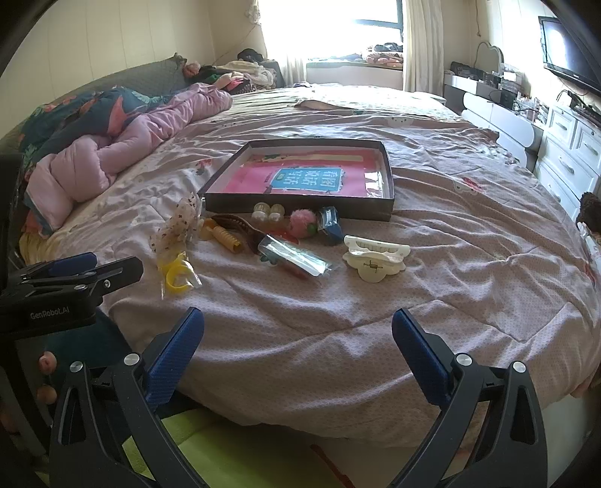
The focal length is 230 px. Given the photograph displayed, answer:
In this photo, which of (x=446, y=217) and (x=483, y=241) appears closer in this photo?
(x=483, y=241)

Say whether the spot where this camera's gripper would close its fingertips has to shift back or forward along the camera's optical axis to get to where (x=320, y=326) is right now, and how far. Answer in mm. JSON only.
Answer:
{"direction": "forward", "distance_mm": 70}

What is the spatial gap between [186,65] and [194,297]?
2.504 m

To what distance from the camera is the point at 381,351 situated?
173mm

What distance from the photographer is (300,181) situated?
1.288 feet

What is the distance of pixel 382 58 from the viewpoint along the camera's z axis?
1928 mm

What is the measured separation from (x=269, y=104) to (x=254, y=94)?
0.597 meters

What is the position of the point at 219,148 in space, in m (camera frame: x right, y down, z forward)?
(-0.223, -0.280, 0.586)

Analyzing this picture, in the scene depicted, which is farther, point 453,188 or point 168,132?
point 168,132

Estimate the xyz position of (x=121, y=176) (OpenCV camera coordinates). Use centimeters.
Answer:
(-66.1, -26.4, 65.2)

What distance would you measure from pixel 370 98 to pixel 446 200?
3.243 feet

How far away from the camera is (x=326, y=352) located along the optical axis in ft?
0.597

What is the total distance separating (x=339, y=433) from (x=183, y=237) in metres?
0.293

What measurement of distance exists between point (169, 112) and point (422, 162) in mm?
1078

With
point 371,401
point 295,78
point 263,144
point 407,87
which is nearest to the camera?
point 371,401

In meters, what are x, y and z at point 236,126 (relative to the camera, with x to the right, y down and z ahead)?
(-0.216, -0.421, 0.713)

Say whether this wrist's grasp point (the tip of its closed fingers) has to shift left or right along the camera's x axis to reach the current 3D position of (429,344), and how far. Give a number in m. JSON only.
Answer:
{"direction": "right", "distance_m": 0.052}

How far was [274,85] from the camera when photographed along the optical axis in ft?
7.117

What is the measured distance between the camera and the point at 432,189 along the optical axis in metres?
0.340

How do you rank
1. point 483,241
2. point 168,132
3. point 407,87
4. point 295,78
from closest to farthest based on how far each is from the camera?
point 483,241, point 168,132, point 407,87, point 295,78

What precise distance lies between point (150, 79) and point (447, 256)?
7.483ft

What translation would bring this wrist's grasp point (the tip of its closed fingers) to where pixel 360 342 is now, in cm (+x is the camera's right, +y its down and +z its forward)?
(5.3, 4.6, 5.4)

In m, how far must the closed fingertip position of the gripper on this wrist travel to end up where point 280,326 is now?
0.088

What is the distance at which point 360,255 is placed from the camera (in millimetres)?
235

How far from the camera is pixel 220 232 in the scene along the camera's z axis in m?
0.299

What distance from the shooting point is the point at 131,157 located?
673 mm

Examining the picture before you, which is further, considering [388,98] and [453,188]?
[388,98]
